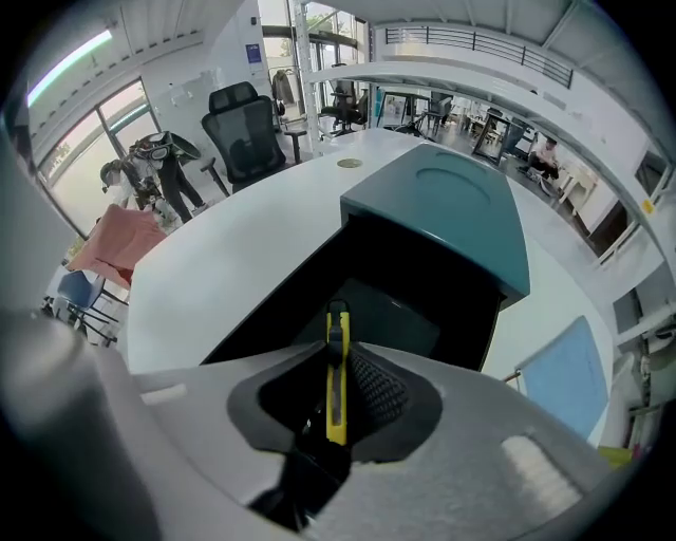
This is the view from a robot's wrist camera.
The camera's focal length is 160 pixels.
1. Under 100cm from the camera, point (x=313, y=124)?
yep
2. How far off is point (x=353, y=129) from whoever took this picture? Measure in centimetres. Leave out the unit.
181.8
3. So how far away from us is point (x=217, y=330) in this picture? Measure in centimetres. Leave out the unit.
22.2
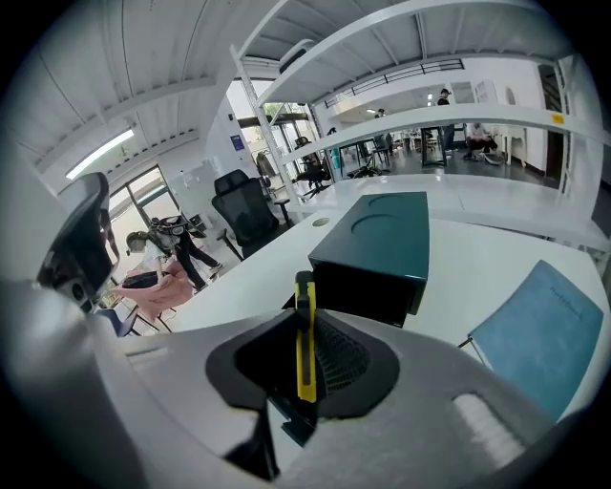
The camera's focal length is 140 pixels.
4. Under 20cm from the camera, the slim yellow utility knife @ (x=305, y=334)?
yep
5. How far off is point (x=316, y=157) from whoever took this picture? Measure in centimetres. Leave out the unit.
273.7
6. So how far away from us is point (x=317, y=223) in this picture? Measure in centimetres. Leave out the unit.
48.3
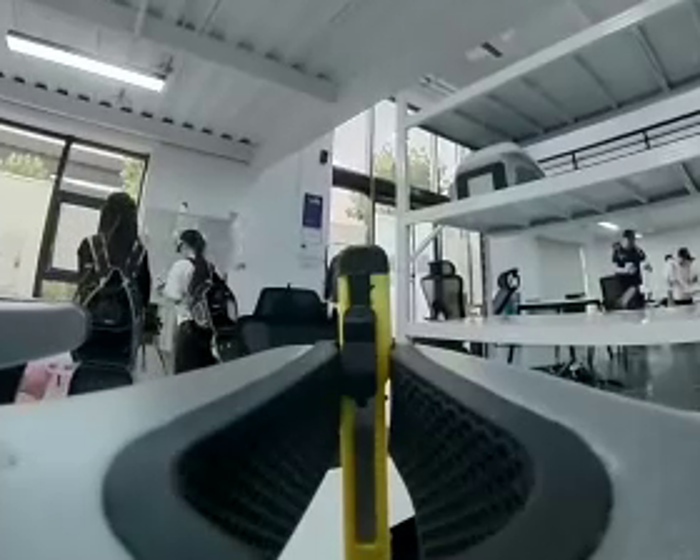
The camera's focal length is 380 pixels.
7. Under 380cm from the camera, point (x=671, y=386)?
yep
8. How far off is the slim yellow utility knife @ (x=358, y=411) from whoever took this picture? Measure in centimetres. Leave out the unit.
11.3
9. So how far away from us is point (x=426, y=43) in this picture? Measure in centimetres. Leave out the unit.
208.1
